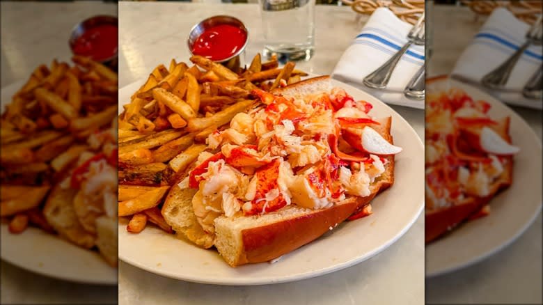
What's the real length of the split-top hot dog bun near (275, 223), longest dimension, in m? 0.159 m
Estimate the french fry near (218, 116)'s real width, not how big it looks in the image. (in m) 0.011 m
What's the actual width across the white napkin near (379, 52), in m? 0.101 m
